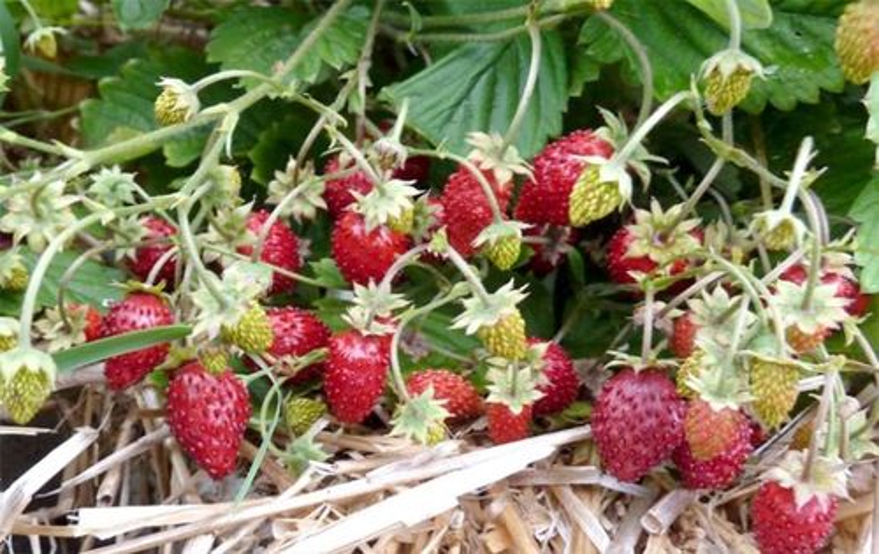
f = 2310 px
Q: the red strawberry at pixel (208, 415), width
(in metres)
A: 0.014 metres
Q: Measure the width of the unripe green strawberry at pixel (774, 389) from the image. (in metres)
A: 0.007 metres
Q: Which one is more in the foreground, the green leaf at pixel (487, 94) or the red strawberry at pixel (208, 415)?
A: the red strawberry
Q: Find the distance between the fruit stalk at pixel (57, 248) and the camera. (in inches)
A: 14.5 inches
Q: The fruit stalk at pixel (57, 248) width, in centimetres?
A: 0.2 centimetres
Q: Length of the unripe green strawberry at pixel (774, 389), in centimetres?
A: 1.0 centimetres
